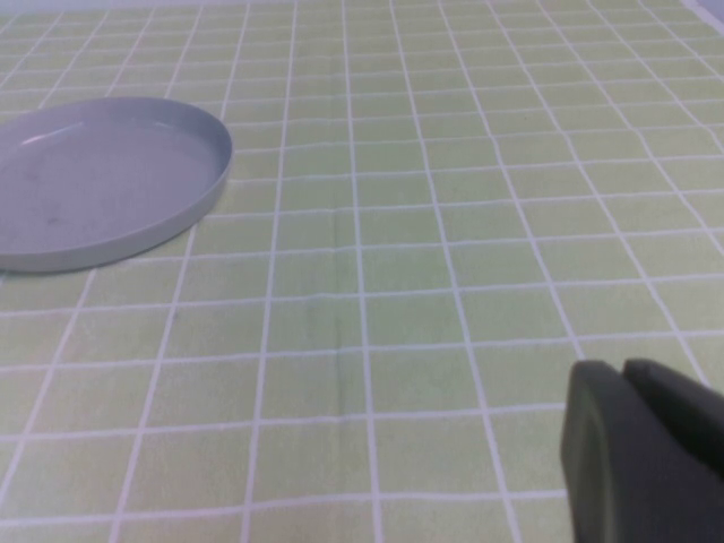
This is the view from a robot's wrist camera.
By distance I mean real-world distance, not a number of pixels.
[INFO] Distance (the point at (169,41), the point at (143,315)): 13.3 inches
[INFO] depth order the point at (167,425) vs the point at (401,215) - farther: the point at (401,215)
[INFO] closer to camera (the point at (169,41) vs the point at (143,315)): the point at (143,315)
